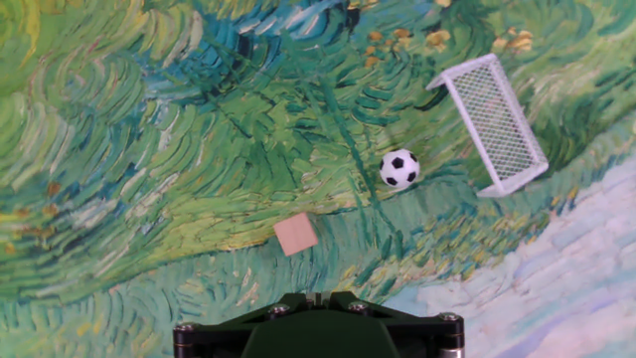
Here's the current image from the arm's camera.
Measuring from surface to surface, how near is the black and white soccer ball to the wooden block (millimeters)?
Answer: 75
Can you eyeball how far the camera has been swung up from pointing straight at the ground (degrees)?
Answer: 2
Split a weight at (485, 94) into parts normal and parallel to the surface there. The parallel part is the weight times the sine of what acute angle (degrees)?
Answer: 3
